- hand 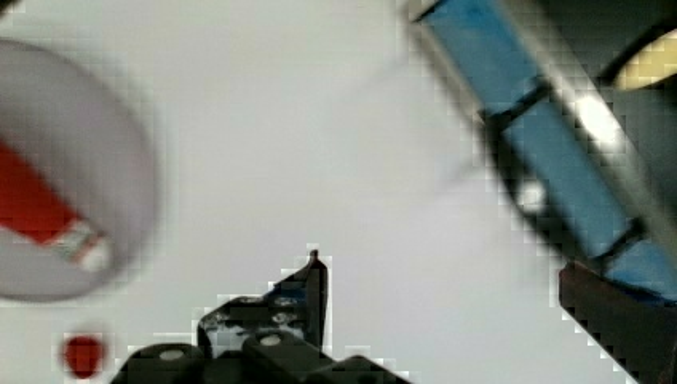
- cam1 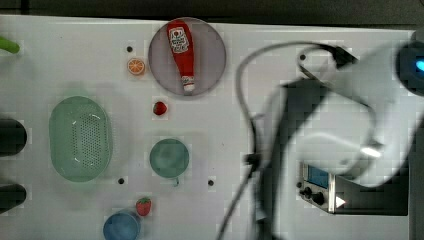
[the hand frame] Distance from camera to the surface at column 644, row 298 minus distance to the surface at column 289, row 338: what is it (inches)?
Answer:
1.0 inches
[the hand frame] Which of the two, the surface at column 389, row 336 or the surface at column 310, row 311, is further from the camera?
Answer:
the surface at column 389, row 336
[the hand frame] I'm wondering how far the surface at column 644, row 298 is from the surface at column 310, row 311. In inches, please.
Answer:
3.4 inches
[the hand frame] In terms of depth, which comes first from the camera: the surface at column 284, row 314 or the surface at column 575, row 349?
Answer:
the surface at column 284, row 314
